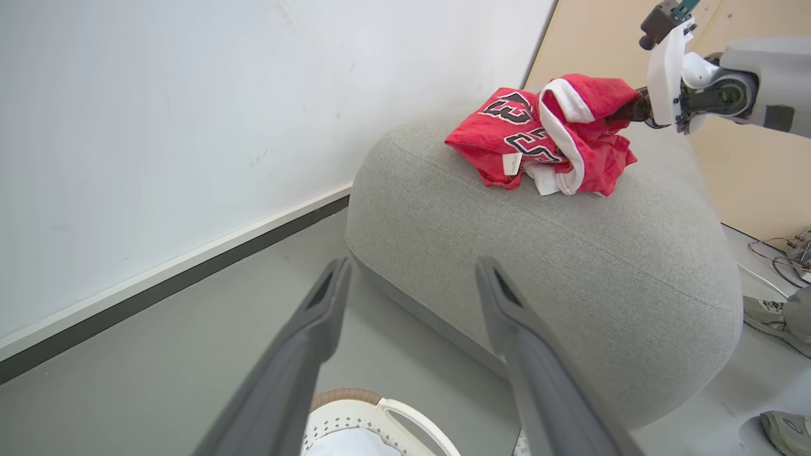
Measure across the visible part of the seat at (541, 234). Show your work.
Real size ≈ 51.6 cm
Endpoints: (363, 162), (740, 315)
Size in pixels = √((740 - 363)² + (315 - 162)²) = 407 px
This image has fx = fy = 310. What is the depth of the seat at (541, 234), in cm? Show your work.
Depth = focal length · real size / size in pixels = 310 · 51.6 / 407 = 39.3 cm
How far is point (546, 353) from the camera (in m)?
0.068
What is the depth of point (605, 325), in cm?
35.2
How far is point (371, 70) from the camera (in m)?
0.670
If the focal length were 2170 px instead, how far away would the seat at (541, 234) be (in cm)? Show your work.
Depth = focal length · real size / size in pixels = 2170 · 51.6 / 407 = 275.1 cm
